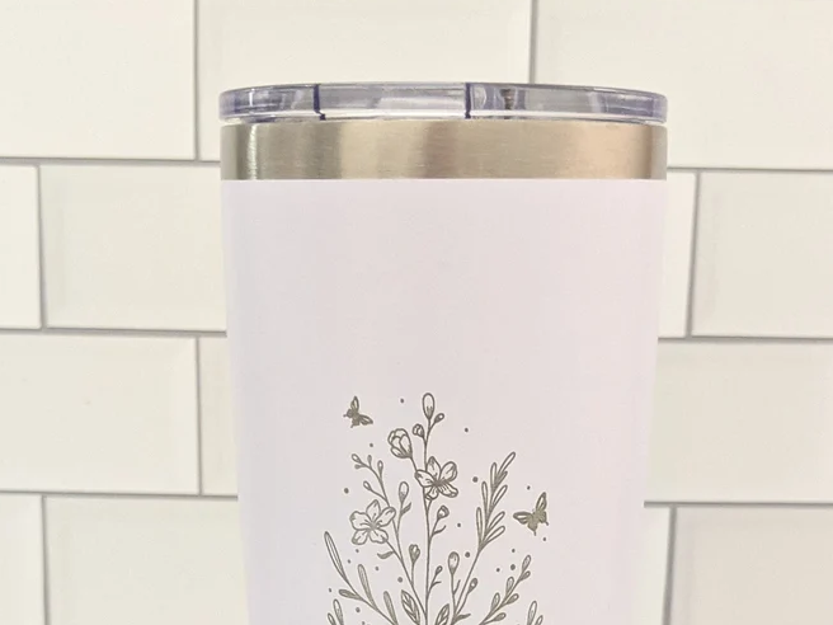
Query: What's the range from the camera to the stainless steel band @ (x=442, y=150)? No need to be exact.
Result: The stainless steel band @ (x=442, y=150) sits about 49 centimetres away.
Query: Of the two, the clear plastic lid @ (x=439, y=99) and pixel (x=53, y=605), which one is farther back?
Result: Pixel (x=53, y=605).
Query: How far does the white tumbler @ (x=443, y=499) lie from the point of view of this shot? No need to be exact.
Result: 51 centimetres, roughly.
Query: I want the one farther from the camera, pixel (x=758, y=224) or pixel (x=389, y=499).
Result: Pixel (x=758, y=224) is further away.
Query: From the camera, how far is pixel (x=111, y=403)? No need to be exact.
Result: Its depth is about 76 centimetres.
Query: Estimate the distance that separates the stainless steel band @ (x=442, y=150) and the white tumbler @ (x=443, y=499). No need to be exact.
Result: Just about 7 centimetres.
